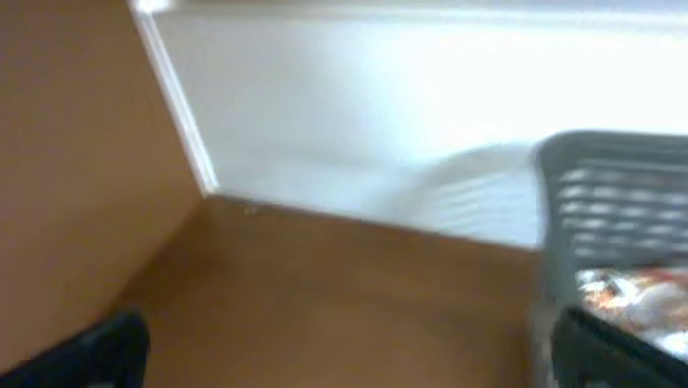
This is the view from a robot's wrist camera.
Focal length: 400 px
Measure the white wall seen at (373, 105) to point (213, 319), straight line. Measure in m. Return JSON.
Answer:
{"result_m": 0.400}
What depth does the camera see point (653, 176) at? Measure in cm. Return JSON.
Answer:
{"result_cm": 40.5}
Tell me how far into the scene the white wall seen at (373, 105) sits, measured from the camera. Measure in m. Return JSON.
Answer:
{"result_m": 0.586}
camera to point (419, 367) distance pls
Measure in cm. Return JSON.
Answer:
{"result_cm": 51.3}
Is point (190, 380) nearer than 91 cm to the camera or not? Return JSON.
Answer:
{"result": true}
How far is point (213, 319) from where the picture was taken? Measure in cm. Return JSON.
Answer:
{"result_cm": 60.1}
